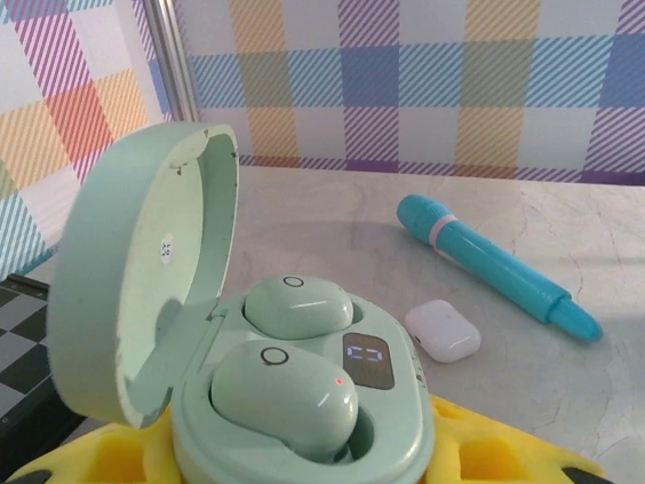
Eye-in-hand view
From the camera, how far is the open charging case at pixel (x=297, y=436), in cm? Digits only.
5.7
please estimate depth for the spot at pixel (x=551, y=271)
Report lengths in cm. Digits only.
44.2
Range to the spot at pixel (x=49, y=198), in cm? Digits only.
57.6
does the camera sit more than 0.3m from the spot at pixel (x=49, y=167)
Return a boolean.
true
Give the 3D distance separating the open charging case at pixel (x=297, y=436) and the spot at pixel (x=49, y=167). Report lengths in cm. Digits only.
63.9
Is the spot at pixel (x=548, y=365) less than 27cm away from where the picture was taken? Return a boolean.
false
